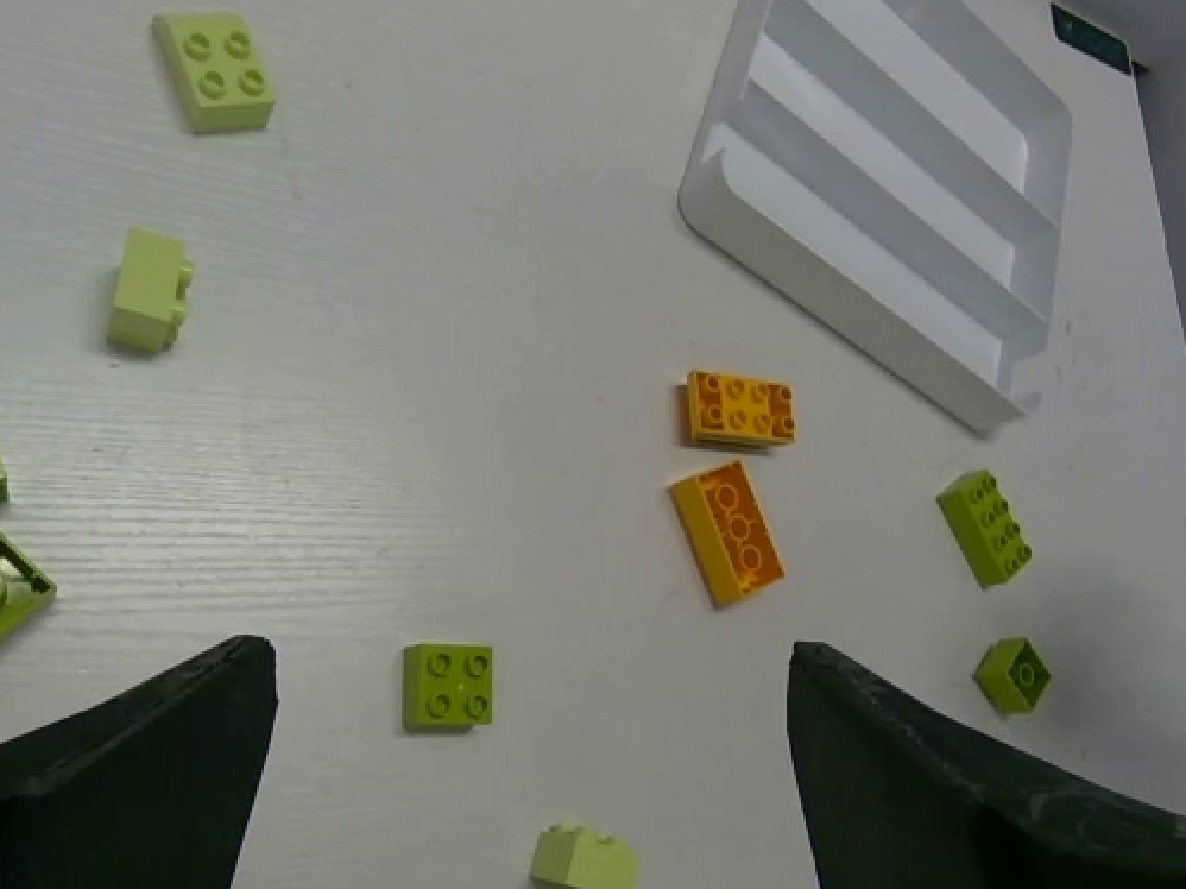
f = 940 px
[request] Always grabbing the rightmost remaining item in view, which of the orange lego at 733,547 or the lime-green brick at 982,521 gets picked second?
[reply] the orange lego
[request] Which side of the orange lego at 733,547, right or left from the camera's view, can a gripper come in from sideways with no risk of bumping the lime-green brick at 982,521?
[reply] left
